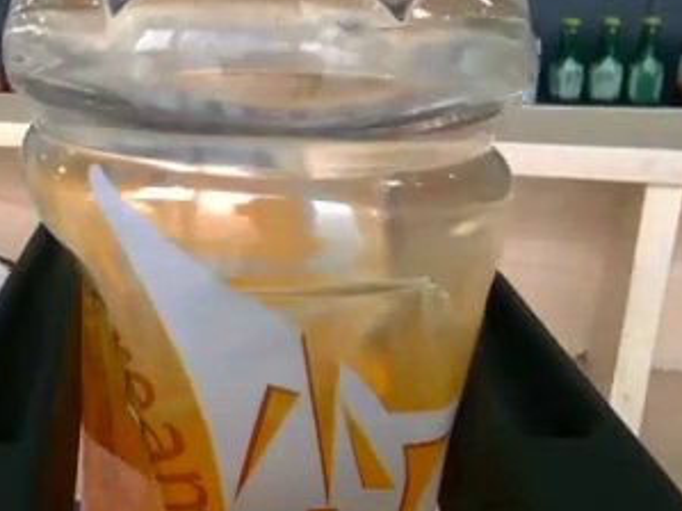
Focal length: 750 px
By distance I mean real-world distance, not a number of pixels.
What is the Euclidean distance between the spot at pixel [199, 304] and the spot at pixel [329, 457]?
approximately 2.6 centimetres
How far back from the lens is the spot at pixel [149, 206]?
approximately 8.1 centimetres
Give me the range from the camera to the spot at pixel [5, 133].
approximately 53.0 centimetres
